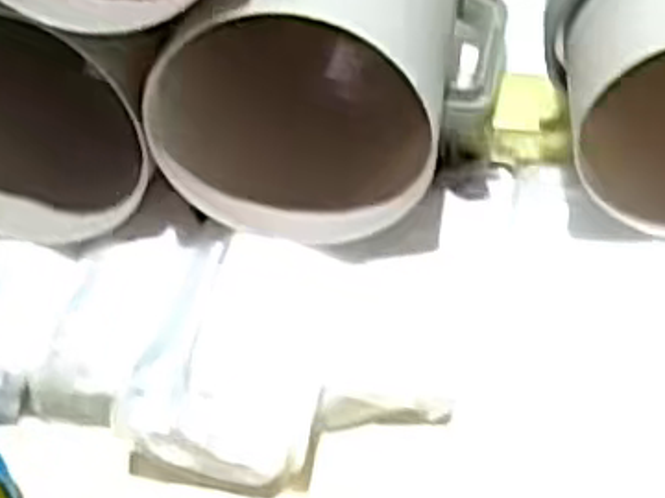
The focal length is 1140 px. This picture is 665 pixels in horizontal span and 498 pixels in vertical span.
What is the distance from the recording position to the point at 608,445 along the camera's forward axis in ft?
1.88

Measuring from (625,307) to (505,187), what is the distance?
0.413 ft

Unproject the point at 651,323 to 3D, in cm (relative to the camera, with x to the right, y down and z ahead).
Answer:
(17.2, 4.1, 61.2)

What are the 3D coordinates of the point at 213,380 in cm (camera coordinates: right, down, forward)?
(-6.0, 6.7, 59.0)

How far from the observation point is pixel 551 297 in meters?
0.64

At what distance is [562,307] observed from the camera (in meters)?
0.63

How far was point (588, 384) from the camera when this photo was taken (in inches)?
23.54

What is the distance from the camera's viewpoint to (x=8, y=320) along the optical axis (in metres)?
0.64

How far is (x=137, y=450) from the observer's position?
63.4 cm

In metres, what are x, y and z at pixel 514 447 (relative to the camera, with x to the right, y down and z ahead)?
(0.091, 0.100, 0.574)

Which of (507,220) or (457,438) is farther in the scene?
(507,220)

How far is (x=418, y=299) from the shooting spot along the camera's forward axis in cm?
64.8

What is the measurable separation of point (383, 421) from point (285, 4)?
22.9cm

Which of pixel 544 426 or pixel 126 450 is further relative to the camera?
pixel 126 450

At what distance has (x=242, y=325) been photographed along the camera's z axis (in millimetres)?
618

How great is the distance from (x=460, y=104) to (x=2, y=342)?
0.30 m

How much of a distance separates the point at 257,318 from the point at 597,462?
194 millimetres

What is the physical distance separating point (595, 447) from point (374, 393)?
123mm

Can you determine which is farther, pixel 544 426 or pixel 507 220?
pixel 507 220

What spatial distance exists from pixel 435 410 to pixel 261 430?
0.09m

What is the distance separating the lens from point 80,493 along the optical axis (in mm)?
631
